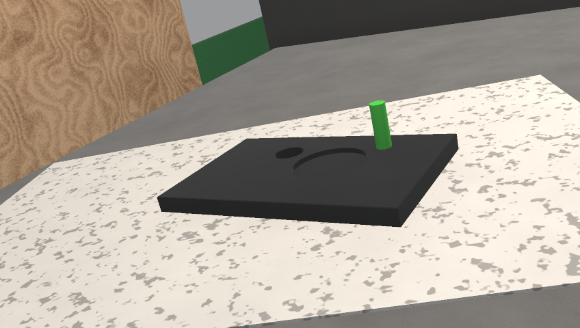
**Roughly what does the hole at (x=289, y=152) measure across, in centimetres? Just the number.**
2.2

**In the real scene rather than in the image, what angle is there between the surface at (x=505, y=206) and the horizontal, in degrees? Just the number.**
0

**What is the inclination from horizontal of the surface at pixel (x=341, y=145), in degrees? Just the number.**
1

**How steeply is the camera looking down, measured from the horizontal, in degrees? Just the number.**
20

